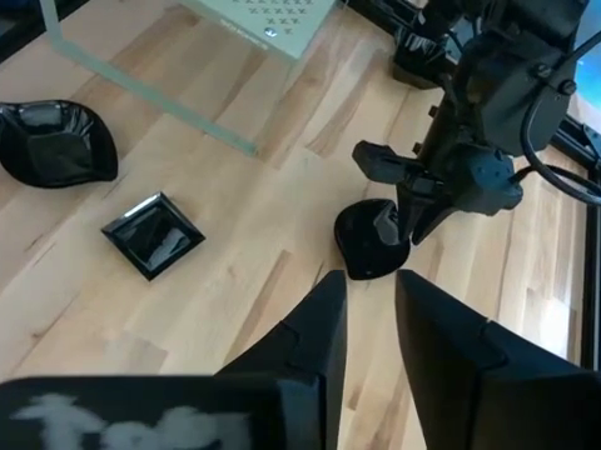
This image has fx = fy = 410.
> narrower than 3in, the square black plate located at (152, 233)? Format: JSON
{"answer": true}
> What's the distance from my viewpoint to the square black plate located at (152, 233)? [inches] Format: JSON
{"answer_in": 14.2}
